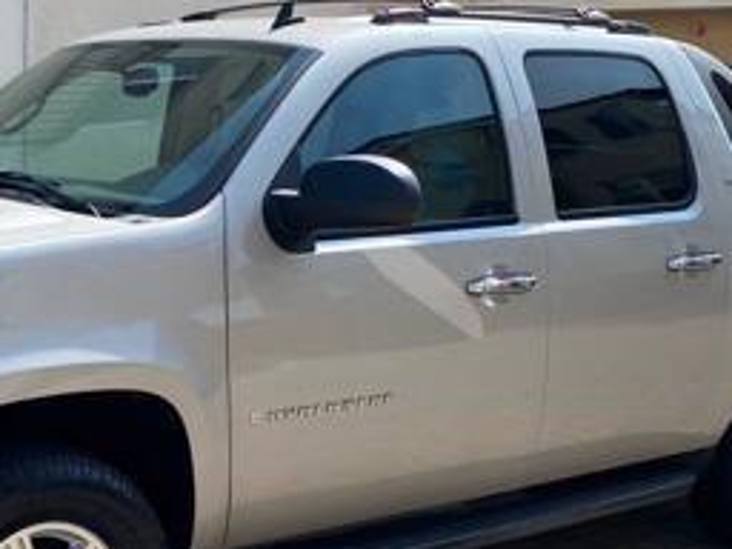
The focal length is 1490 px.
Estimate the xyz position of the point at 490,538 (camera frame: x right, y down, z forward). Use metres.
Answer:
(0.39, 0.84, 4.77)

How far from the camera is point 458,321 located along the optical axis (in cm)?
453

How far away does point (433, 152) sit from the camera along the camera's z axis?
4.65 meters

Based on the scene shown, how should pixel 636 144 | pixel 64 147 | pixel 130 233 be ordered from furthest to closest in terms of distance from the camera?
pixel 636 144
pixel 64 147
pixel 130 233

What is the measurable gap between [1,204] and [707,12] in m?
19.1

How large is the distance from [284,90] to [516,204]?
36.5 inches

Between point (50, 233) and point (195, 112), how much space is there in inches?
31.1

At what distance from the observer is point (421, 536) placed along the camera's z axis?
4.60 m

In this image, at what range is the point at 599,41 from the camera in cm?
537

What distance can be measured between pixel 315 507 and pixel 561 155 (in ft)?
4.91

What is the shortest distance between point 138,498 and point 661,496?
7.67ft

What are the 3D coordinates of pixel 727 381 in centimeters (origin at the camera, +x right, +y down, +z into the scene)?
(130, 39, 563)

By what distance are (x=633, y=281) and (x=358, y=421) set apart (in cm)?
129

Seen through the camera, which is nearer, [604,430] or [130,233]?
[130,233]

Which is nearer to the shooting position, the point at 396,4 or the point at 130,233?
the point at 130,233

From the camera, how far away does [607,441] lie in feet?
17.1

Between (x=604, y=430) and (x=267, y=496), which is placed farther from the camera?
(x=604, y=430)

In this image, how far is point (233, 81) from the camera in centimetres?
443

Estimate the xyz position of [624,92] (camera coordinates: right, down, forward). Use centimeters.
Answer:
(89, -63, 539)

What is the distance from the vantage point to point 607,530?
6349 millimetres

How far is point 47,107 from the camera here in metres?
4.79

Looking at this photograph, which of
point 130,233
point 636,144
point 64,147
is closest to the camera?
point 130,233

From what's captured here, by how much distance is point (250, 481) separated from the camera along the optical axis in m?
4.06
